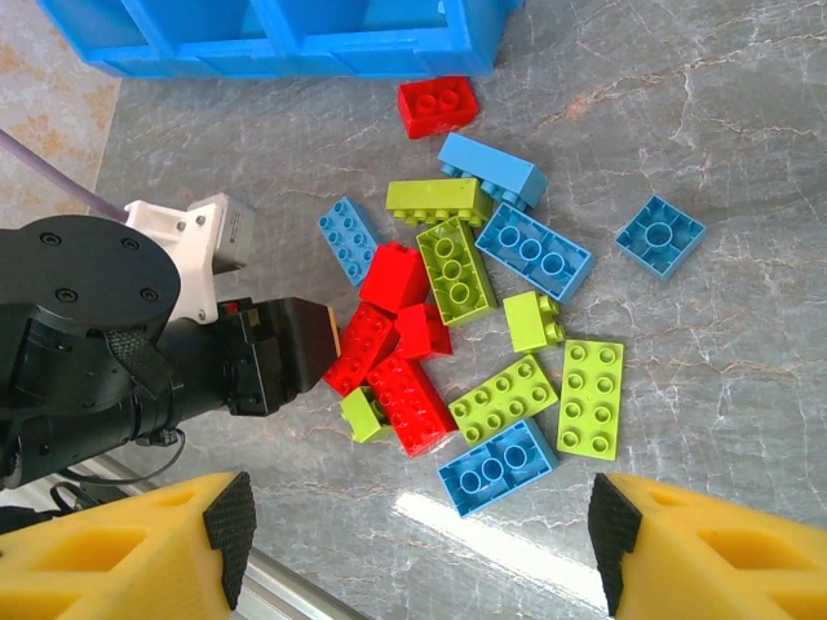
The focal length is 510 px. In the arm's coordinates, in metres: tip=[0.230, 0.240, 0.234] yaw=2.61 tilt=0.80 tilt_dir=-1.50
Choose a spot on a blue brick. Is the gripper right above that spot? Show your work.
Blue brick: at (498, 468)
Where the gripper would land: (617, 429)
Gap right in the picture ≈ -0.067 m
Gap up in the picture ≈ -0.023 m
Picture right, in the arm's axes = (cos(yaw), sin(yaw)) = (cos(2.61), sin(2.61)) = (-0.862, 0.507)
Picture up, in the arm's axes = (-sin(yaw), cos(yaw)) = (-0.507, -0.862)
Move = gap right × picture right + gap up × picture up = -0.067 × (-0.862, 0.507) + (-0.023) × (-0.507, -0.862) = (0.069, -0.014) m
New position = tip + move = (0.230, 0.240) + (0.069, -0.014) = (0.299, 0.226) m
Distance to move = √(0.069² + (-0.014)²) = 0.070 m
Lined up (within 0.02 m)? 0.070 ≥ 0.02, so no
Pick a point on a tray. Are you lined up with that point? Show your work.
Tray: at (297, 58)
Where the gripper would land: (617, 429)
Gap right in the picture ≈ -0.198 m
Gap up in the picture ≈ 0.265 m
Picture right, in the arm's axes = (cos(yaw), sin(yaw)) = (cos(2.61), sin(2.61)) = (-0.862, 0.507)
Picture up, in the arm's axes = (-sin(yaw), cos(yaw)) = (-0.507, -0.862)
Move = gap right × picture right + gap up × picture up = -0.198 × (-0.862, 0.507) + 0.265 × (-0.507, -0.862) = (0.036, -0.329) m
New position = tip + move = (0.230, 0.240) + (0.036, -0.329) = (0.266, -0.089) m
Distance to move = √(0.036² + (-0.329)²) = 0.331 m
Lined up (within 0.02 m)? 0.331 ≥ 0.02, so no
